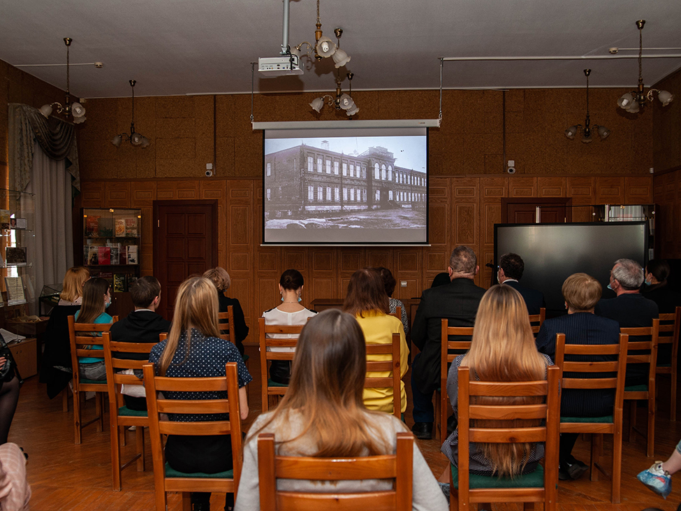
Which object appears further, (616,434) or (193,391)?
(616,434)

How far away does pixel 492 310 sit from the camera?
6.80 ft

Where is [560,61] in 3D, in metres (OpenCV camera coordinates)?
(2.83, -2.50, 6.57)

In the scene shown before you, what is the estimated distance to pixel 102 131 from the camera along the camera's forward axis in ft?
26.7

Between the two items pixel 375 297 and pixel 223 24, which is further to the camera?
pixel 223 24

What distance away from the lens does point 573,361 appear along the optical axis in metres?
2.79

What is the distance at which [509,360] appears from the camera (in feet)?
6.72

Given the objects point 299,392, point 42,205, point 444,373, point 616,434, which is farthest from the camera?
point 42,205

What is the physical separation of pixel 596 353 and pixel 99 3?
17.3ft

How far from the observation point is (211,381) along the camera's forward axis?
2.02m

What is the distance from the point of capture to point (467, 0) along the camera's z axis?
493 cm

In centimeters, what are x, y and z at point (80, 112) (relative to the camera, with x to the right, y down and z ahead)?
(-296, -163, 579)

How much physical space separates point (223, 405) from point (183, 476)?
395 mm

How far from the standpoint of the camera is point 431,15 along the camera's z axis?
5277mm

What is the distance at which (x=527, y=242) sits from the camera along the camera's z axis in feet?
22.2

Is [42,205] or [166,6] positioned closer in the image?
[166,6]

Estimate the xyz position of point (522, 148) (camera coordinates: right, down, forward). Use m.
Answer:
(2.74, -1.61, 7.67)

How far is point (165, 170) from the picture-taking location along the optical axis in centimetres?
811

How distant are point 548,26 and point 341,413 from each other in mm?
5575

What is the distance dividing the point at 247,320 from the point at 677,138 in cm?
665

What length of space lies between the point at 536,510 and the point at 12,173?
6916mm

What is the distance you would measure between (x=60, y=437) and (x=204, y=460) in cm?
253

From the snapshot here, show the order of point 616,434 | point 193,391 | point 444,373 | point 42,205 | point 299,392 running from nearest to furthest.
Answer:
point 299,392 < point 193,391 < point 616,434 < point 444,373 < point 42,205
